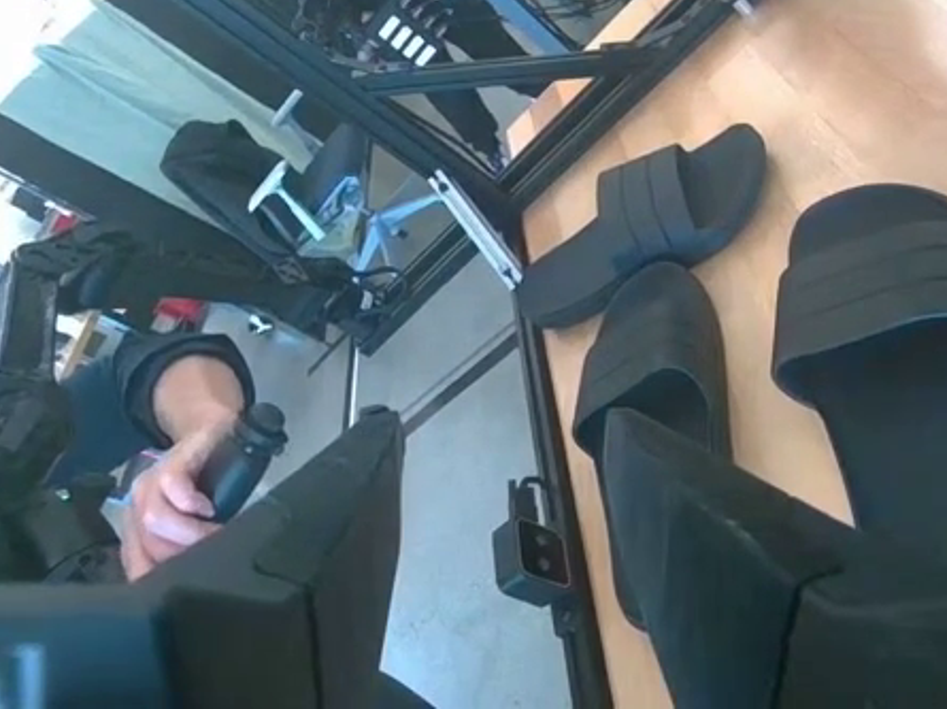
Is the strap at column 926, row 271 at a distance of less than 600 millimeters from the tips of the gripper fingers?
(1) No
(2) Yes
(2) Yes
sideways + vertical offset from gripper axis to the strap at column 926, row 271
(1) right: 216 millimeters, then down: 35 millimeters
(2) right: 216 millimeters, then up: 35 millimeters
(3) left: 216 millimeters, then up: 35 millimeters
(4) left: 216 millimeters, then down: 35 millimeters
(1) right: 216 millimeters, then down: 35 millimeters
